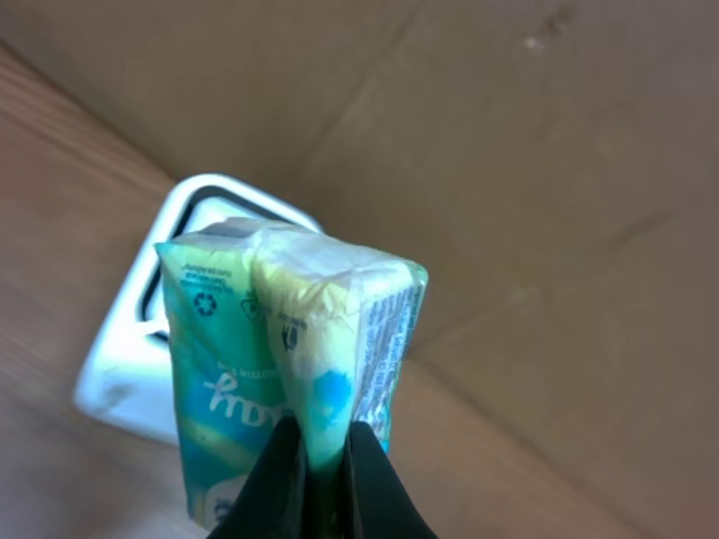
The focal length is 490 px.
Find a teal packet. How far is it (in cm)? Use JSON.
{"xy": [292, 304], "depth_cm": 8.6}
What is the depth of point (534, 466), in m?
0.374
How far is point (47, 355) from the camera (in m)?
0.259
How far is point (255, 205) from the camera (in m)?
0.256
